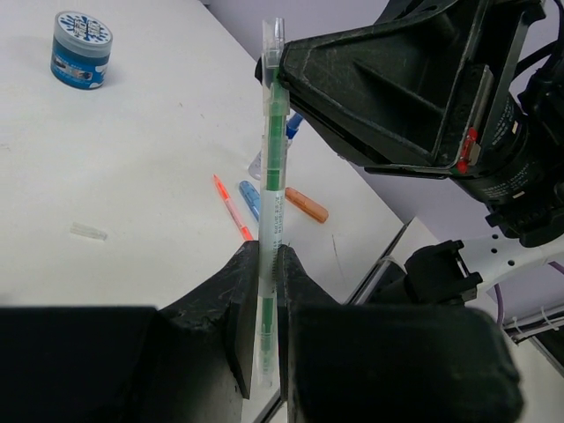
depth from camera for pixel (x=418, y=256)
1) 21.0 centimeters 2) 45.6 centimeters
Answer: 2
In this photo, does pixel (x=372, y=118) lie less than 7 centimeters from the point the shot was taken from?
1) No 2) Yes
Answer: 1
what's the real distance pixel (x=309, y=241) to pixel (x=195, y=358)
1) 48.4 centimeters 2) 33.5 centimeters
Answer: 1
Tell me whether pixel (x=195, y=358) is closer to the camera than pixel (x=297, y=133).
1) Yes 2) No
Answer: 1
